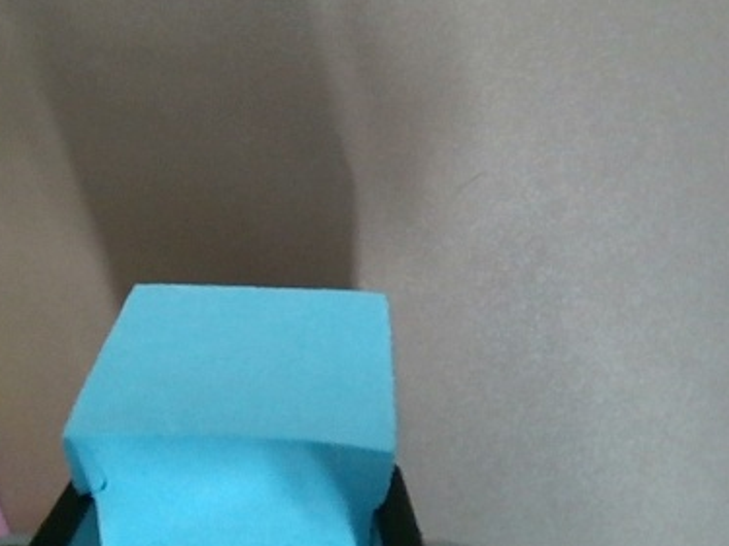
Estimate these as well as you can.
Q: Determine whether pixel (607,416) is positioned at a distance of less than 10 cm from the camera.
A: no
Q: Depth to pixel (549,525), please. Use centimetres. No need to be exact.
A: The distance between the lens and pixel (549,525) is 24 cm.
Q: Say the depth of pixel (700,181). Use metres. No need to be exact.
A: From the viewpoint of this photo, pixel (700,181) is 0.20 m away.
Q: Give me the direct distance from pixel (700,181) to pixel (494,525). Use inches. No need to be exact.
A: A string stretched from pixel (700,181) to pixel (494,525) would measure 5 in.
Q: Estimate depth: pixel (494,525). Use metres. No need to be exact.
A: In this image, the depth of pixel (494,525) is roughly 0.24 m.
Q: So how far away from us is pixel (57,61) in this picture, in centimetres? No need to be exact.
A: The z-distance from the camera to pixel (57,61) is 19 cm.
